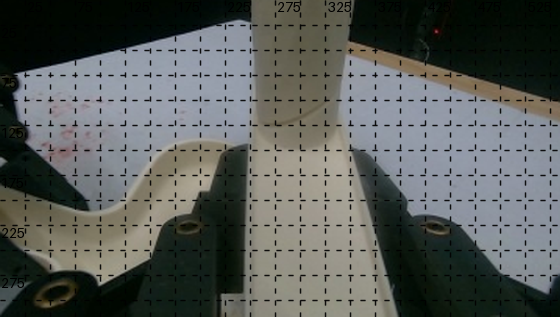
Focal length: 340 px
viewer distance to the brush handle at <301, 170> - 89 mm
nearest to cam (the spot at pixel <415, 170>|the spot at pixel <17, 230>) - the spot at pixel <17, 230>
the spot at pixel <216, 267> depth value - 61 mm
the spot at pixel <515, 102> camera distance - 371 mm
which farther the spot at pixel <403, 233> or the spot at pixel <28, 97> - the spot at pixel <28, 97>
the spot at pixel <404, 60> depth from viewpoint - 463 mm
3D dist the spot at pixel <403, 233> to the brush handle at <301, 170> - 29 mm
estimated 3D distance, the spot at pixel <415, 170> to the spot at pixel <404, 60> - 276 mm
